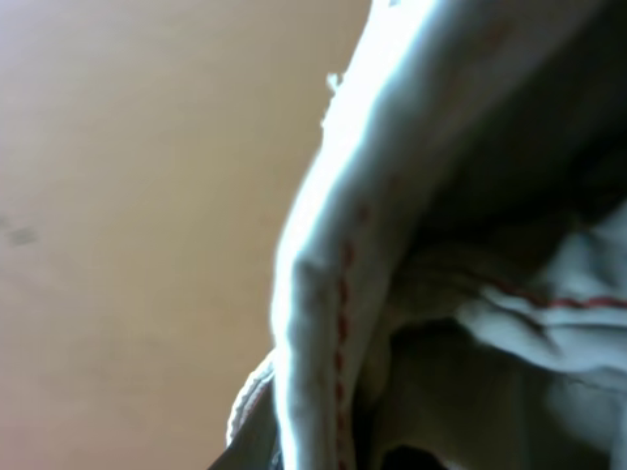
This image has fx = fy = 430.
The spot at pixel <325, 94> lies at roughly 22.4 centimeters from the camera.
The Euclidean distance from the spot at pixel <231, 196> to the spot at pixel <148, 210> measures 6.3 centimeters.
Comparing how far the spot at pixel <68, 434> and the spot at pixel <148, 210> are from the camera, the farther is the spot at pixel <68, 434>.
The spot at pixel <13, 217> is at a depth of 31.7 centimeters.
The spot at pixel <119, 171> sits 27.7 centimeters from the camera.
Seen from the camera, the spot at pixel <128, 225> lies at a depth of 30.1 centimeters.
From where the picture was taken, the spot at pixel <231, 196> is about 27.2 centimeters away.
